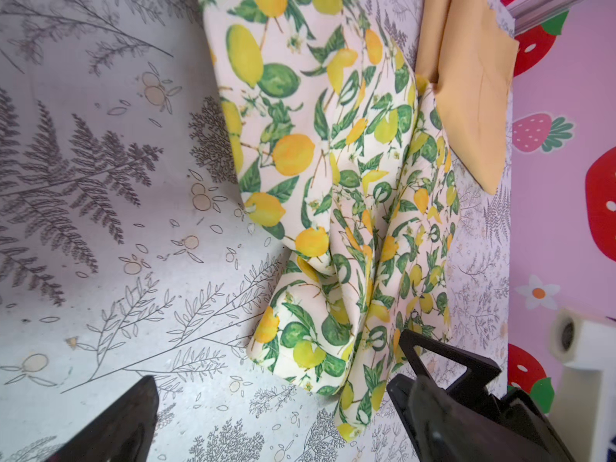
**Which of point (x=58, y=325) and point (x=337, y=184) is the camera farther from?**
point (x=337, y=184)

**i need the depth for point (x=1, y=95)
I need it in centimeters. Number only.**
10

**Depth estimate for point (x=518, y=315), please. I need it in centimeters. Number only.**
54

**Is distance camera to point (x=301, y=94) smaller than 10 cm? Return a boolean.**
False

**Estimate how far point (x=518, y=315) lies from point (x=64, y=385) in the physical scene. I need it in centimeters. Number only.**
68

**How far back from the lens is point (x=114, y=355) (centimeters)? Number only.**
13

